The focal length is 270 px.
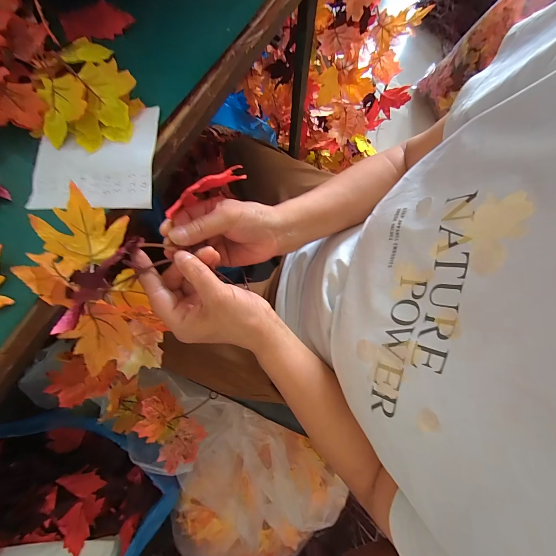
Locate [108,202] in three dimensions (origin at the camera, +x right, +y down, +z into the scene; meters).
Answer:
(-0.199, -0.089, 0.319)

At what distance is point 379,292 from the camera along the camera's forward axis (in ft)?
0.78

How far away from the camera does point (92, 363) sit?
0.923 feet

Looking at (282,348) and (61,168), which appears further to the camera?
(61,168)

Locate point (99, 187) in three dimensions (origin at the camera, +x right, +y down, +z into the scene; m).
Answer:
(-0.212, -0.108, 0.323)

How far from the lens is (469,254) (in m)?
0.19

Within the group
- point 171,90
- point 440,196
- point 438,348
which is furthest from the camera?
point 171,90

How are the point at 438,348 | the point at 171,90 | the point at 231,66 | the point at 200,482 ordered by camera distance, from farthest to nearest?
the point at 200,482
the point at 171,90
the point at 231,66
the point at 438,348

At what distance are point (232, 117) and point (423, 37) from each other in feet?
3.75

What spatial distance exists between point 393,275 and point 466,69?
1.29m

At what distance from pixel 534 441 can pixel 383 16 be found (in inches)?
33.19

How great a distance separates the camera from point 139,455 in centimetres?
57.2

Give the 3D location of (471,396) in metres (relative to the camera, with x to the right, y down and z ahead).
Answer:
(0.116, 0.071, 0.163)

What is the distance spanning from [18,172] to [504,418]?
0.53m

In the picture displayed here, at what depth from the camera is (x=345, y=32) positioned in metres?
0.59

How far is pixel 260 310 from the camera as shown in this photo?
25.2 centimetres

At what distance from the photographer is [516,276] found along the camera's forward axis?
0.16 meters

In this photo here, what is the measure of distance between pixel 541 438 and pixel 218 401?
540 mm

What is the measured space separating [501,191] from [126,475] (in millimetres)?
905

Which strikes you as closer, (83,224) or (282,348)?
(282,348)

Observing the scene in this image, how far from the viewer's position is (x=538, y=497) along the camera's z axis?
129 mm

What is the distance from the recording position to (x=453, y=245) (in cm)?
19.8

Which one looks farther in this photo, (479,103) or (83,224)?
(83,224)
